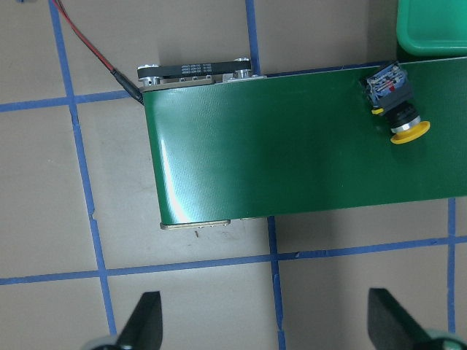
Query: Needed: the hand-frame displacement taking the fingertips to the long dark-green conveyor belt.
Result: Right: 5.1 centimeters, then up: 6.9 centimeters, then forward: 21.4 centimeters
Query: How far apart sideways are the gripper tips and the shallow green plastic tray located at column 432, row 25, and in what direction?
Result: Right: 22.2 centimeters
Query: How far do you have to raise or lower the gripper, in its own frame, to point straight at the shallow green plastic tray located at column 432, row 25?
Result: Up: 21.0 centimeters
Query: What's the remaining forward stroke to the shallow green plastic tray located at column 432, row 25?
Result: 27.2 centimeters
